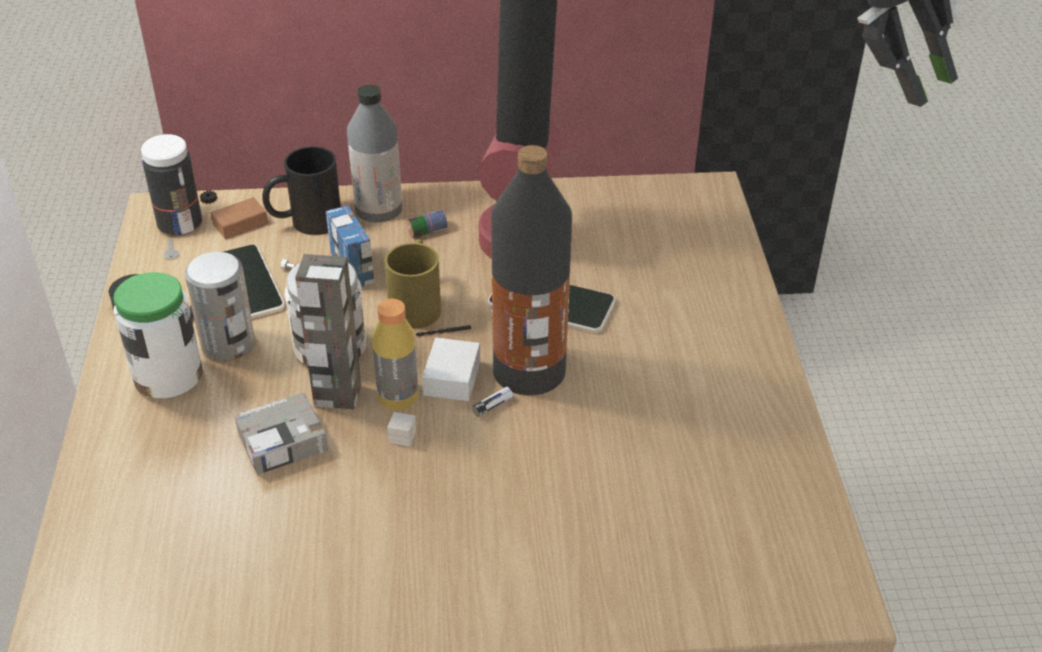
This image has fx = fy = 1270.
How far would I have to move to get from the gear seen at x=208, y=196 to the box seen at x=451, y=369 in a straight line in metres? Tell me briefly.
Just about 0.52 m.
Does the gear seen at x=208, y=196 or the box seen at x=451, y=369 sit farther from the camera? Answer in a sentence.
The gear is the farther one.
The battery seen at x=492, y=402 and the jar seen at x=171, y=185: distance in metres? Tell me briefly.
0.54 m or so.
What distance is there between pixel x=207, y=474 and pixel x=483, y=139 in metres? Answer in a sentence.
I get 0.91 m.
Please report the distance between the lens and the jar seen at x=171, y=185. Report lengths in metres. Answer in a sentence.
It's roughly 1.66 m from the lens.
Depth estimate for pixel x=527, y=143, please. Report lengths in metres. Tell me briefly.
Roughly 1.57 m.
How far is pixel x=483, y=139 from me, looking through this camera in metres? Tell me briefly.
Roughly 2.12 m.
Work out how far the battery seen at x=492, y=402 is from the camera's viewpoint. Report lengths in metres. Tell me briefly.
About 1.47 m from the camera.
